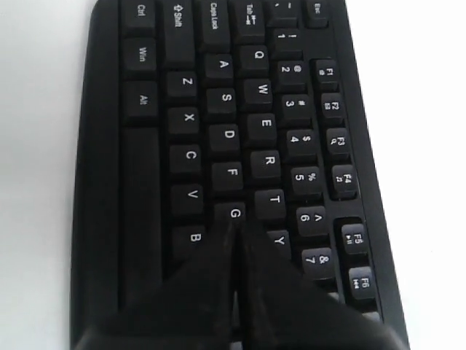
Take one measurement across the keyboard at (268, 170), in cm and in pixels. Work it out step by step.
Physical size ≈ 14.4 cm
Endpoints: (76, 173), (374, 169)
Size in the image = √((374 - 76)² + (173 - 169)²) = 298 px
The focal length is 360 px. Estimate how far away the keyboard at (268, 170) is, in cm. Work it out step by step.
Distance from the camera = focal length · physical size / size in the image = 360 · 14.4 / 298 = 17.4 cm
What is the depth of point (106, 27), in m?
0.184
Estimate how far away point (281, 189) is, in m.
0.168
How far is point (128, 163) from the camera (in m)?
0.165
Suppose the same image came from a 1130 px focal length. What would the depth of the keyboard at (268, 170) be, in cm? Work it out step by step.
Distance from the camera = focal length · physical size / size in the image = 1130 · 14.4 / 298 = 54.6 cm
